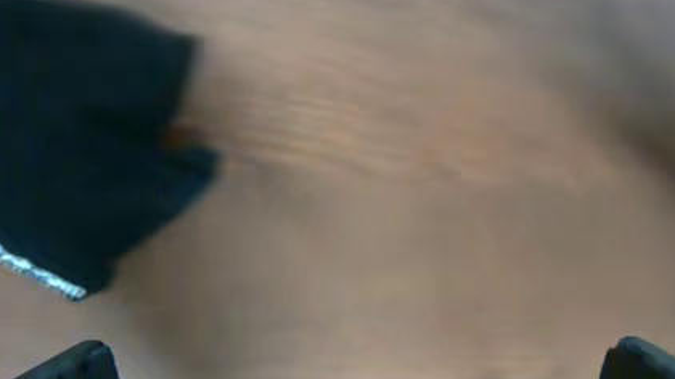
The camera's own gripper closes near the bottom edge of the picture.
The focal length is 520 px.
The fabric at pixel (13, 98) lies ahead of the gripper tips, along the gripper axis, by 25.3 centimeters.
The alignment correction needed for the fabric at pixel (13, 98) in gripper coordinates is 22.5 centimeters left and 2.7 centimeters down.
